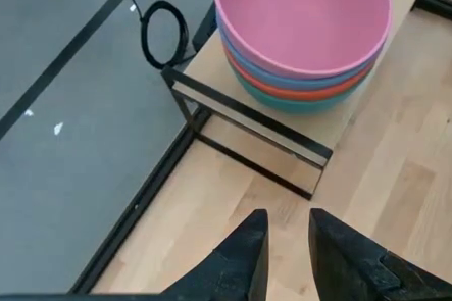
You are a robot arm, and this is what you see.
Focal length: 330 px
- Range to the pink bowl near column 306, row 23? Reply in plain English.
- Somewhere near 33.1 centimeters.
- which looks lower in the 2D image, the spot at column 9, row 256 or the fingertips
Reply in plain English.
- In the 2D image, the spot at column 9, row 256 appears lower than the fingertips.
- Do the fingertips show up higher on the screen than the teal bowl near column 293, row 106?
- No.
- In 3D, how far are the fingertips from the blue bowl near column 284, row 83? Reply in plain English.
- I'd put it at 18.4 centimeters.
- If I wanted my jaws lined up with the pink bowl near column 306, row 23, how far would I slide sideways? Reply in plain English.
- It's 3.3 centimeters to the right.
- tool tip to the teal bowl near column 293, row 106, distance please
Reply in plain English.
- Looks like 21.0 centimeters.
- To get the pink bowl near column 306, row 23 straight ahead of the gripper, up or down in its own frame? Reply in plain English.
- You'd move up.
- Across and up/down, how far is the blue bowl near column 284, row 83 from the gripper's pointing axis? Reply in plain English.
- Move the gripper 0.7 centimeters to the right and 2.5 centimeters up.
